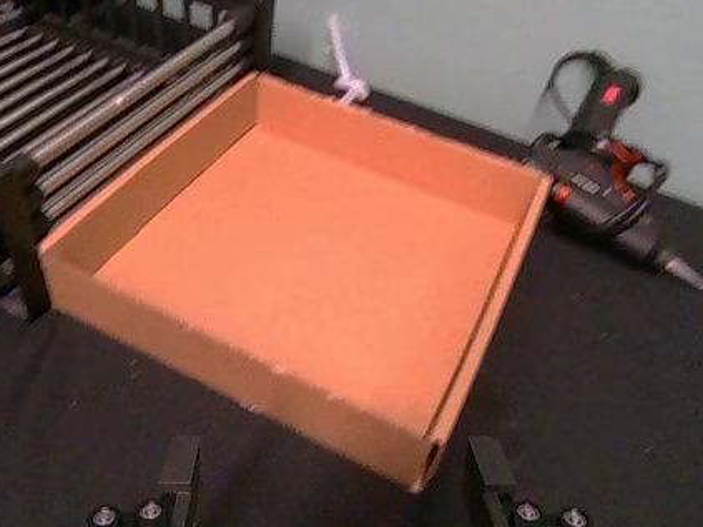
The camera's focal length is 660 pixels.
**If I'm looking through this camera, how far away is the surface at 113,235?
[a] 0.239 meters [b] 0.335 meters**
b

**From where the camera stands, is the surface at 504,512 or the brown box near 225,349 closer?
[a] the brown box near 225,349 [b] the surface at 504,512**
b

**For my depth test, please say which of the surface at 113,142 and the surface at 215,441 is the farther object.
[a] the surface at 215,441 [b] the surface at 113,142**
b

**Which is the far one, the surface at 491,391 or the surface at 368,40?
[a] the surface at 491,391 [b] the surface at 368,40**
b

**What's the z-distance of the surface at 506,389 from the camera?
[a] 0.540 meters [b] 0.921 meters [c] 0.186 meters [d] 0.317 meters**
d

**For the log: distance between the brown box near 225,349 and the surface at 113,142?
[a] 0.127 meters [b] 0.063 meters [c] 0.258 meters [d] 0.031 meters**
a

